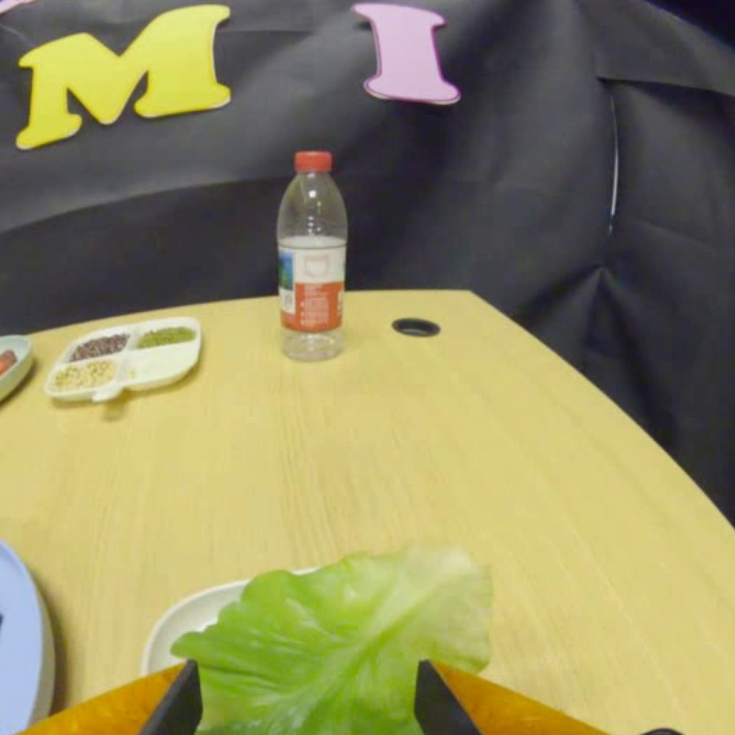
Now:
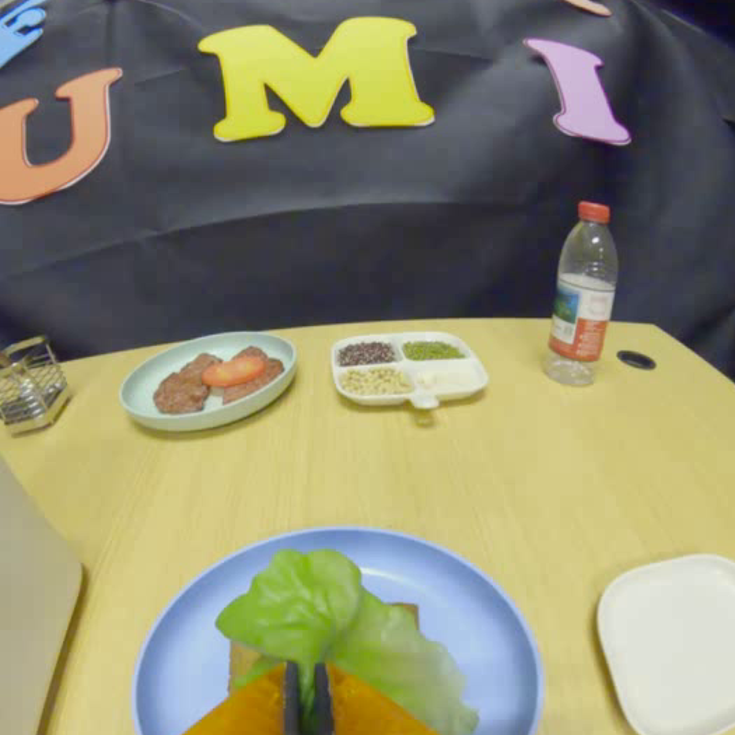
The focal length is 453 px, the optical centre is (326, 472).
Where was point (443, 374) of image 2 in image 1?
[157, 361]
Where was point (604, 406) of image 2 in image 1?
[335, 381]
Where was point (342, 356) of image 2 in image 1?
[75, 352]
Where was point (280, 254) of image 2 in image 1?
[66, 252]
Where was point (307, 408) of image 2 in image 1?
[24, 407]
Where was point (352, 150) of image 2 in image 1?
[143, 141]
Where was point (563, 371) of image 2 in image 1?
[299, 346]
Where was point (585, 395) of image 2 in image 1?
[318, 370]
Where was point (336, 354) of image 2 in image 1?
[70, 351]
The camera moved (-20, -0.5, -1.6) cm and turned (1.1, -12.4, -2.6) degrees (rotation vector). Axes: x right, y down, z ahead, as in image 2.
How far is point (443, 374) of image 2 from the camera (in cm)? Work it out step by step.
Same point in image 1: (157, 361)
Lens distortion: too large to triangulate
Depth ≈ 46.2 cm
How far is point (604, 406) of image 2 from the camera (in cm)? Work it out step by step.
Same point in image 1: (335, 381)
Lens distortion: too large to triangulate
Depth ≈ 41.5 cm
